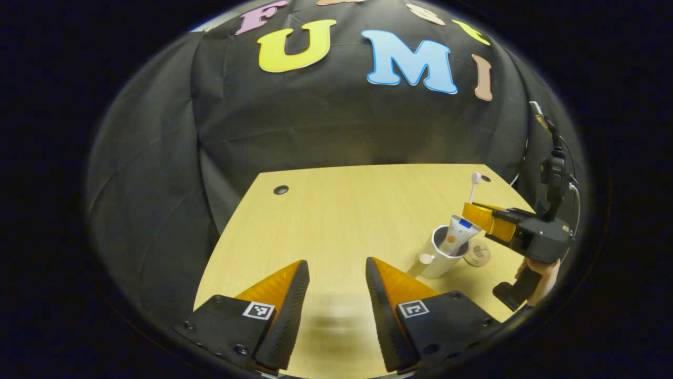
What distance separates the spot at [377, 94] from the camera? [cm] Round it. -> around 53 cm
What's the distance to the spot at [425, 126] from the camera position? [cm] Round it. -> around 61 cm
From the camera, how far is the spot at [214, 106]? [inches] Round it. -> around 20 in
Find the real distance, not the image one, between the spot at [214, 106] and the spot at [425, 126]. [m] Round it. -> around 0.95 m
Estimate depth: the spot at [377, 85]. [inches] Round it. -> around 20 in
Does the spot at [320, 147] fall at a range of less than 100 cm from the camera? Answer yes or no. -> yes
